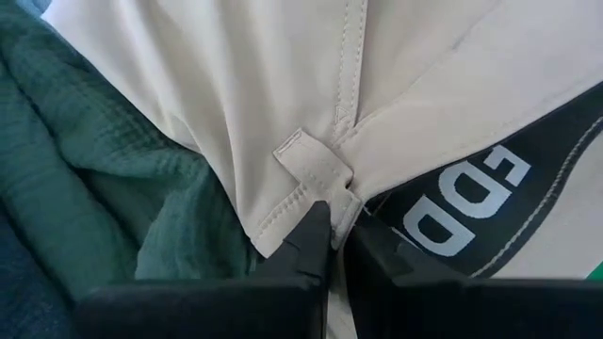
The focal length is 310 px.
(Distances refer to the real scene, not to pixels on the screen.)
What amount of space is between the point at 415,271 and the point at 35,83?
0.202m

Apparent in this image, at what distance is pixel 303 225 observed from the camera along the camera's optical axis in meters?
0.083

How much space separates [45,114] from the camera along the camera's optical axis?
0.523ft

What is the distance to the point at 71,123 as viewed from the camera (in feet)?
0.518

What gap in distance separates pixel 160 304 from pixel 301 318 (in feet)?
0.052

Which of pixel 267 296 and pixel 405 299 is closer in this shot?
pixel 267 296

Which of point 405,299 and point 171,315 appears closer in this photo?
point 171,315

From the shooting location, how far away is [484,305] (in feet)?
0.114

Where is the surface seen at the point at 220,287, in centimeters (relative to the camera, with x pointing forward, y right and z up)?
(3.4, -0.9, -1.3)

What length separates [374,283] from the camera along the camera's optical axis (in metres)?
0.070

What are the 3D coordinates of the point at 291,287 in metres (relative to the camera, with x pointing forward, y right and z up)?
(0.036, -0.001, -0.014)

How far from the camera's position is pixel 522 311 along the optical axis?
34mm

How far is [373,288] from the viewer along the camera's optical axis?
7.1cm

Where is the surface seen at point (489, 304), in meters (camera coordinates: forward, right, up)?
(0.034, 0.022, -0.015)

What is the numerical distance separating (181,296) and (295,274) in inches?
1.14

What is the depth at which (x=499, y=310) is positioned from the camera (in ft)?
0.112

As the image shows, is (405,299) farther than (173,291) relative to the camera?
Yes

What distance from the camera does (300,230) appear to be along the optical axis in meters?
0.080
